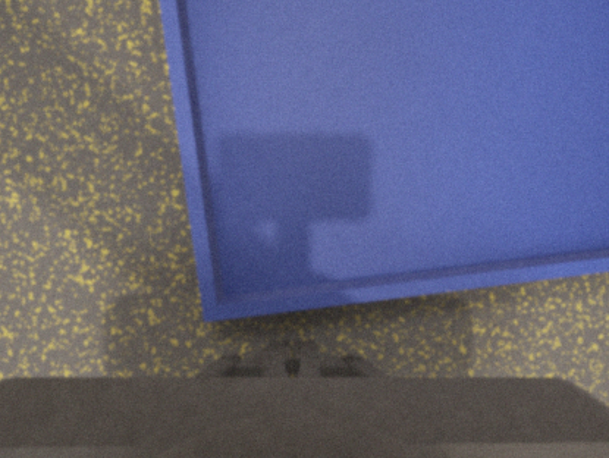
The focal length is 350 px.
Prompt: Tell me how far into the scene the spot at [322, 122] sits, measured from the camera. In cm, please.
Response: 15.0 cm.

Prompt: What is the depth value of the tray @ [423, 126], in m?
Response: Around 0.152 m.

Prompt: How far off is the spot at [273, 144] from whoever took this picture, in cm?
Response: It's 14.9 cm away.

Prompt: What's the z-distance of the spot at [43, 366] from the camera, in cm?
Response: Close to 15.0 cm.

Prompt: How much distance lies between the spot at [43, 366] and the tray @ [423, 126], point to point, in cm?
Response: Around 19.2 cm, point to point.

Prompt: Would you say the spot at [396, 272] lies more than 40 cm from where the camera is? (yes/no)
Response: no

